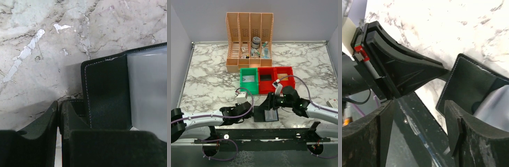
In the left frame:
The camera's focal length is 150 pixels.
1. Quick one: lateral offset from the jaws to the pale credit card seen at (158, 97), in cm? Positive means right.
9.9
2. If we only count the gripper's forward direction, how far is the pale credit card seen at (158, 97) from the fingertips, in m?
0.006
